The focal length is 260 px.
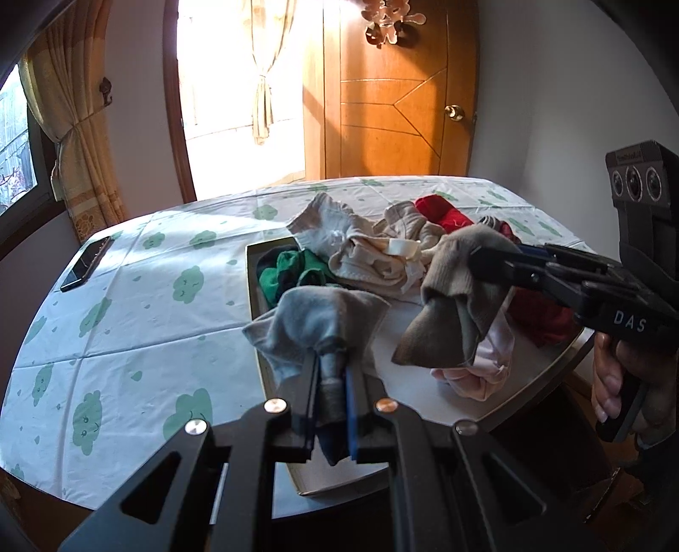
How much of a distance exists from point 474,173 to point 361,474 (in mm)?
1014

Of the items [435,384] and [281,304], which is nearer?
[281,304]

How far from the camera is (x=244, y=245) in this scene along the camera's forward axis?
320 mm

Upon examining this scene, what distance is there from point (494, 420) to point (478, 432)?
0.388 ft

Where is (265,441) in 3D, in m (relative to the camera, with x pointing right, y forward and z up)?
(-0.018, 0.061, -0.042)

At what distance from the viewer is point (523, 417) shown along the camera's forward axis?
0.484 ft

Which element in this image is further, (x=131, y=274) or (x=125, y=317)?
(x=131, y=274)

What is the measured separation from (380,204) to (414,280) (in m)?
0.25

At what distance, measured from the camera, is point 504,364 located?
6.17 inches

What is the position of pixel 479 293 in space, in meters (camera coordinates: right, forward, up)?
(0.081, 0.127, -0.002)

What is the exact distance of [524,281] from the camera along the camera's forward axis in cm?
11.9

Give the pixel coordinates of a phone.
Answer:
[85, 263]

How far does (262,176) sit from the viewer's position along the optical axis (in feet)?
8.01

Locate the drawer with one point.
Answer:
[251, 276]

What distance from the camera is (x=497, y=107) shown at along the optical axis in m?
0.60

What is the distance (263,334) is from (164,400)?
0.12 meters

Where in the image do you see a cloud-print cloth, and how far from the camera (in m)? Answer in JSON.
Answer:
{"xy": [148, 306], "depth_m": 0.234}

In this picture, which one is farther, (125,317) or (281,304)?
(125,317)

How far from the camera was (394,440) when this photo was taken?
0.07 m

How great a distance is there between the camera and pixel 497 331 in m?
0.17
